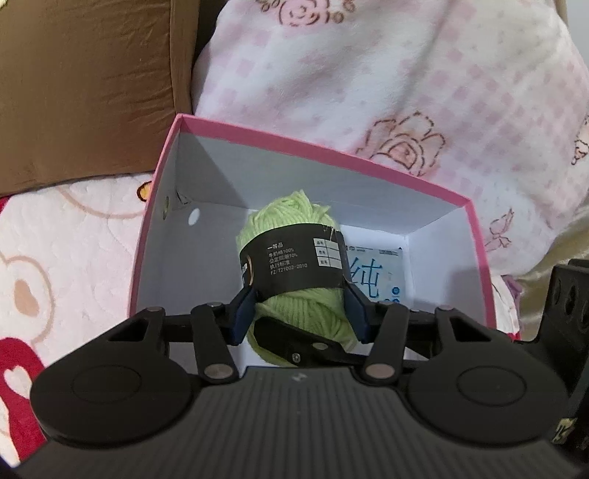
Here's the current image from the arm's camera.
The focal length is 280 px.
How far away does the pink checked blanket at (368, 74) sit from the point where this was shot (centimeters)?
~18.7 centimeters.
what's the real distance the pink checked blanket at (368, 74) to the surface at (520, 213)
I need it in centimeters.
~29.6 centimeters.
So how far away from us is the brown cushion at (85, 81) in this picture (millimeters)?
~130 millimeters.
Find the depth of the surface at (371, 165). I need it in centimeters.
~19.8 centimeters.
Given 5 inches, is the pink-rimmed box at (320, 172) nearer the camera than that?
No.
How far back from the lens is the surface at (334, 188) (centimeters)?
~22.7 centimeters.
